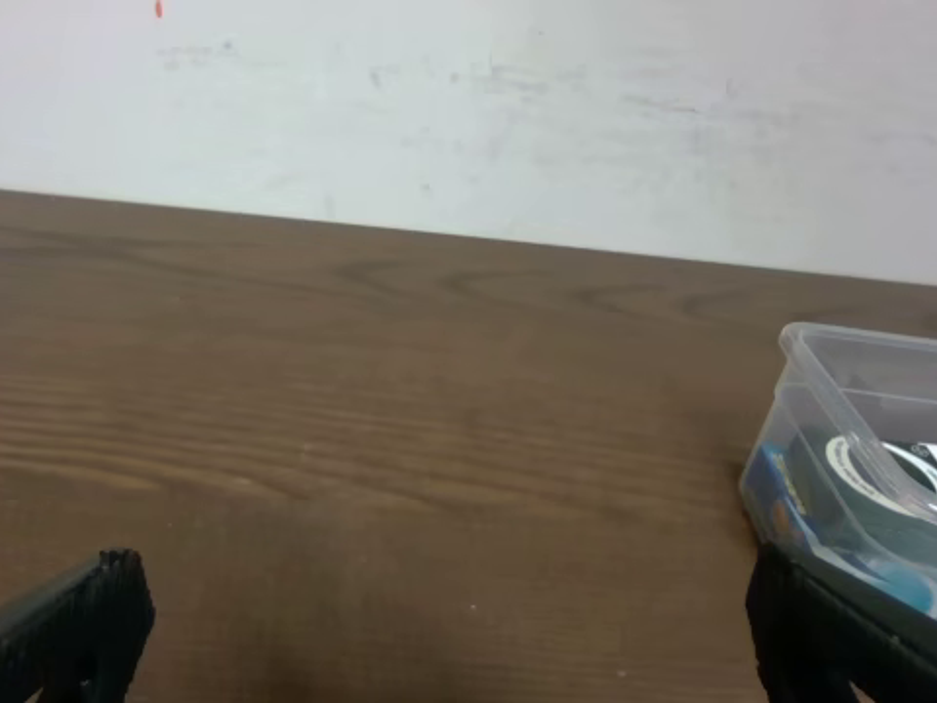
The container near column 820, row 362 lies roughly twenty-seven centimetres from the fingertips.
